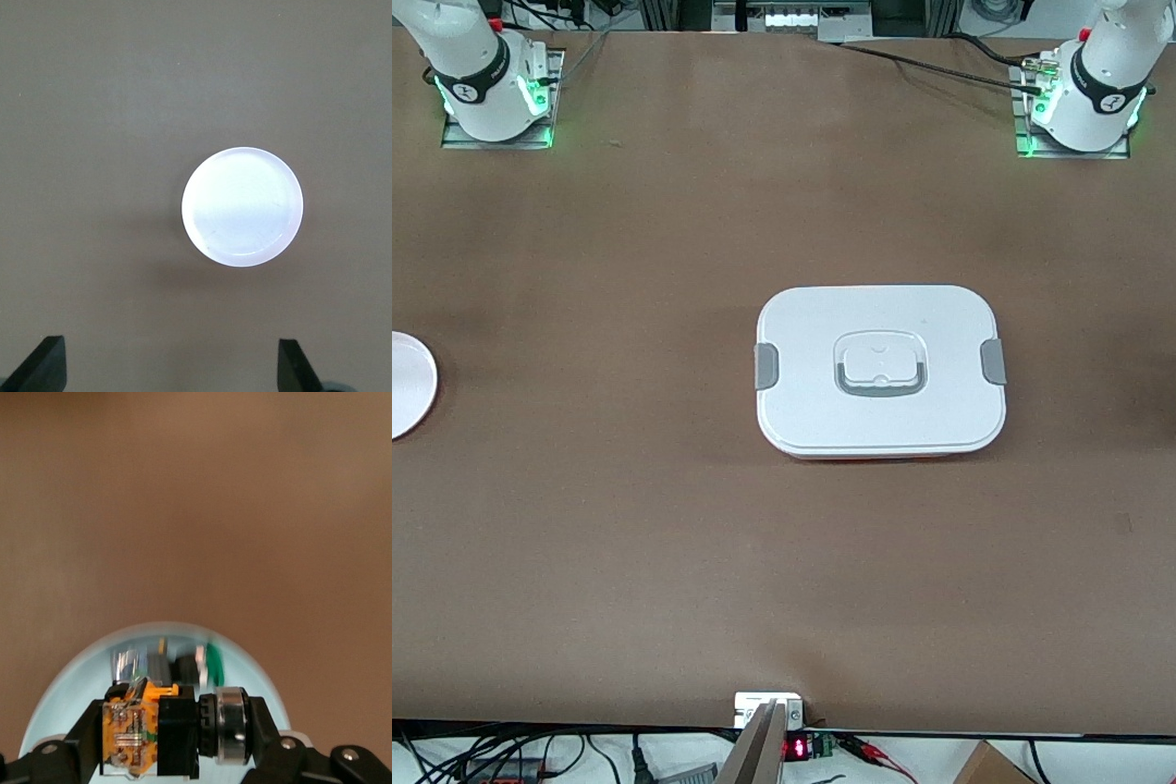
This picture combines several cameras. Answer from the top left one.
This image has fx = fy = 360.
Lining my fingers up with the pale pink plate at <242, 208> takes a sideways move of 0.083m to the right.
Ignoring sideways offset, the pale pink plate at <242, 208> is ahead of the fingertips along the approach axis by 0.405m.
